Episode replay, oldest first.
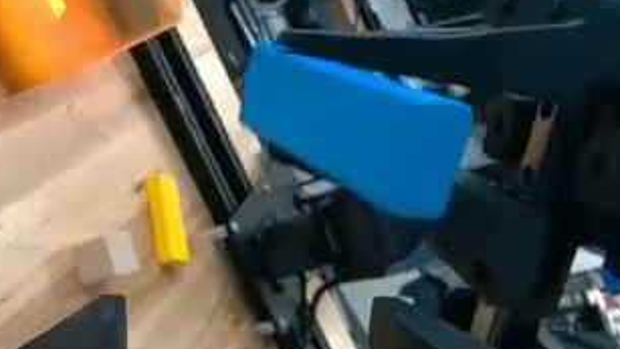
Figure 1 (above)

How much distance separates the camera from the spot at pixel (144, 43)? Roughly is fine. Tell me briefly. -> About 588mm from the camera.
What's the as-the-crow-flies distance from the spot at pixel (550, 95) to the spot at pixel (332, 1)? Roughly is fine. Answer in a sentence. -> It comes to 1400mm.
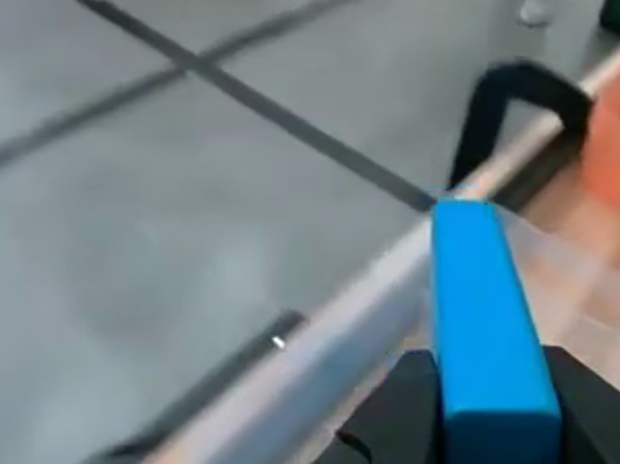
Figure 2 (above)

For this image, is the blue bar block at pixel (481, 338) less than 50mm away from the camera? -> no
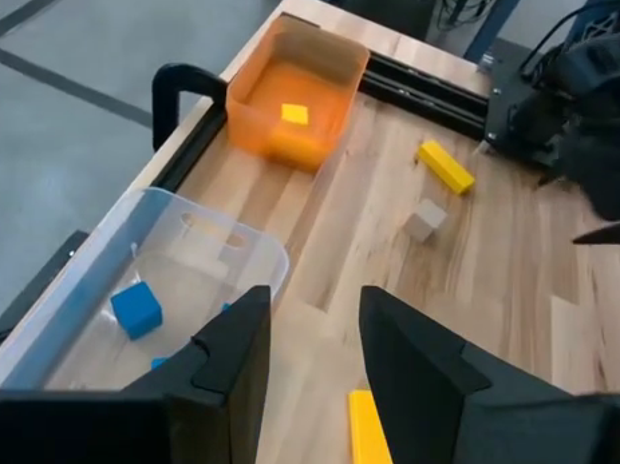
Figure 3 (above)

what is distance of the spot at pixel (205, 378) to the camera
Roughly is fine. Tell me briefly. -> About 61mm.
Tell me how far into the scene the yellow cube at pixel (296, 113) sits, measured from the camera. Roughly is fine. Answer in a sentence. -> I'd say 494mm.
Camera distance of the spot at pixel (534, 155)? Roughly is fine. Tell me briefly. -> 577mm from the camera.
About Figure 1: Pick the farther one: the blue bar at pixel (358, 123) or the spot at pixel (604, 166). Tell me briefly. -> The spot at pixel (604, 166).
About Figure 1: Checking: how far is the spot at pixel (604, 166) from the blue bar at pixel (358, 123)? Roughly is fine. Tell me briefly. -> Looks like 86mm.
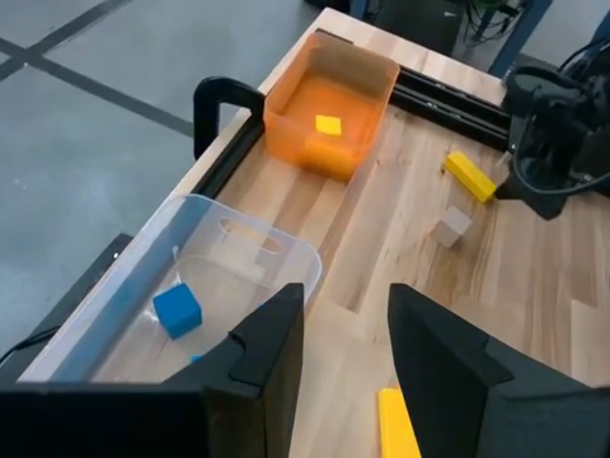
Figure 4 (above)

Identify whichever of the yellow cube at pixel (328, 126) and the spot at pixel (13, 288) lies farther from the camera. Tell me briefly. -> Farther: the spot at pixel (13, 288)
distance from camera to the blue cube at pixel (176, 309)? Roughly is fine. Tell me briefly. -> Around 332mm.
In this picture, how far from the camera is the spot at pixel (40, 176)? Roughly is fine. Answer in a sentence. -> I'd say 1458mm.
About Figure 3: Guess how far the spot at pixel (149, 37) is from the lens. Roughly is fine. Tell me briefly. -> Looks like 1929mm.
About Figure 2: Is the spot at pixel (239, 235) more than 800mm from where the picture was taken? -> yes
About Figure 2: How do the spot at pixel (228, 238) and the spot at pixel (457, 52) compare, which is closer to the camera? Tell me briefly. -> Looks like the spot at pixel (228, 238).
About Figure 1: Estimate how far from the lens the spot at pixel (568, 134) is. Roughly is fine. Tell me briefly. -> Somewhere near 209mm.
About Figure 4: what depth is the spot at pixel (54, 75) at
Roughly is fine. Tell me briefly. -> Roughly 1748mm from the viewpoint.
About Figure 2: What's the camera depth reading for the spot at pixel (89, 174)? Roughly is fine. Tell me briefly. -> Maybe 1785mm.
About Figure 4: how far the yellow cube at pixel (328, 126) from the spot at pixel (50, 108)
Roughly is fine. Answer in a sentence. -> They're about 1580mm apart.
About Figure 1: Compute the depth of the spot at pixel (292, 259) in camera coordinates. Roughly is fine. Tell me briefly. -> 631mm.
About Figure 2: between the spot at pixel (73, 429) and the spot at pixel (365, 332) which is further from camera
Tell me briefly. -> Farther: the spot at pixel (73, 429)
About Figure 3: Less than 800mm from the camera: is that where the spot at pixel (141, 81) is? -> no
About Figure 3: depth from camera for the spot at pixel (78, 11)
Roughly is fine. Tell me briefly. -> 1919mm.
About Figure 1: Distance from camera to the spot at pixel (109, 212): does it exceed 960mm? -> no
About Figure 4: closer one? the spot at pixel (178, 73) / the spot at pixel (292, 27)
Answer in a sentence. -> The nearer one is the spot at pixel (178, 73).
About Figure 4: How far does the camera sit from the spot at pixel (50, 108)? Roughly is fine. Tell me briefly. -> Maybe 1640mm.
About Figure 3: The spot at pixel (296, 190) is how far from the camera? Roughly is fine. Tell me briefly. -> Roughly 475mm.
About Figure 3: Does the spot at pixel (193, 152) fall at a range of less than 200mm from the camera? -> no
